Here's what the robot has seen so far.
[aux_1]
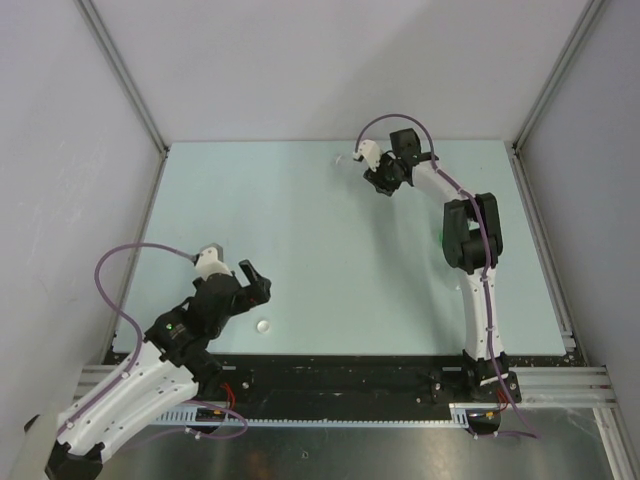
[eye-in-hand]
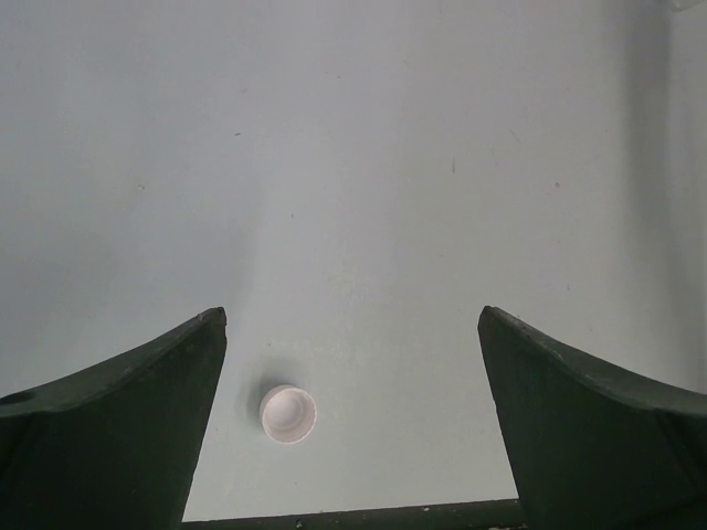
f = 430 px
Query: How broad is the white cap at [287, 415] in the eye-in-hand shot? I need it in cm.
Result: 3.3 cm
